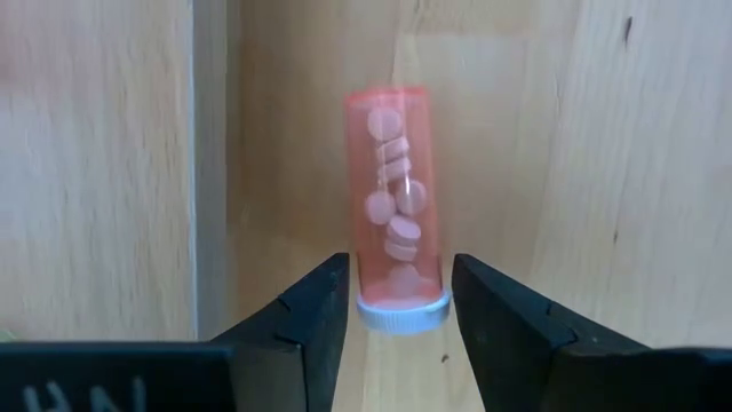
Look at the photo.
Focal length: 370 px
Taken left-right from the claw, the pale pink bottle is located 0.3 centimeters left.
In the tool frame, the up-or-down offset from the tool line to the white cap is 0.4 centimeters down.
To bring the jaws onto the pale pink bottle vertically in the wrist view, the gripper should travel 1.9 centimeters up.
